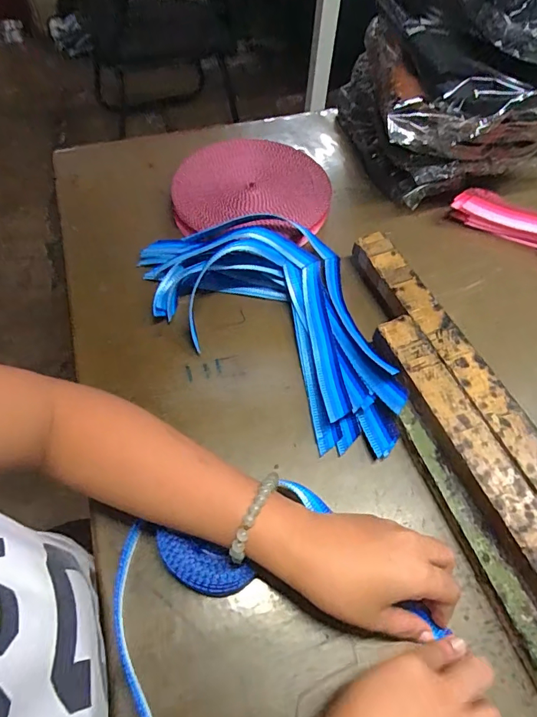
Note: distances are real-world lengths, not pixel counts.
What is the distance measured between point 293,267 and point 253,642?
33.2 cm

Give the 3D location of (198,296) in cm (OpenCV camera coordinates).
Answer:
(-8.0, -7.1, 49.8)

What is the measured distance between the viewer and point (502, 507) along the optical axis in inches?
13.72

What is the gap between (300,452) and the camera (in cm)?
40.5

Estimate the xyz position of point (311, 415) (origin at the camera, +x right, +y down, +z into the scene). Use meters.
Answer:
(0.041, 0.052, 0.422)

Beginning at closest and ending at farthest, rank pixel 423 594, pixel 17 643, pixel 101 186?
1. pixel 17 643
2. pixel 423 594
3. pixel 101 186

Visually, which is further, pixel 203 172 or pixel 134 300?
pixel 203 172

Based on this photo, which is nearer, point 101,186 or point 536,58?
point 536,58

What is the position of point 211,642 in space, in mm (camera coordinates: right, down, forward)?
(-41, 204, 336)

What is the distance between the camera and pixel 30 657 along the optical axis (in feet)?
0.705

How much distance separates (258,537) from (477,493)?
0.193 m

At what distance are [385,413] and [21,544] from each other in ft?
0.983

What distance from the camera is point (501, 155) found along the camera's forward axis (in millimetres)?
515

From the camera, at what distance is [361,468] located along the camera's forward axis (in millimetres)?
401

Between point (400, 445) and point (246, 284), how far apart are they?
23.4 centimetres

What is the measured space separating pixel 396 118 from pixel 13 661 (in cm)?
53.8

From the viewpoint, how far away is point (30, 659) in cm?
21.5

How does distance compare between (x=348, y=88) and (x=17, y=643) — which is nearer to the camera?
(x=17, y=643)

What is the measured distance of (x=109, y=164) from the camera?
24.72 inches

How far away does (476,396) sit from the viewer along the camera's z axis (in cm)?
39.4

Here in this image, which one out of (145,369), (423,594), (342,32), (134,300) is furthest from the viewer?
(342,32)

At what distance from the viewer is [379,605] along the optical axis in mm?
298

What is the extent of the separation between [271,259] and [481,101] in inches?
10.77
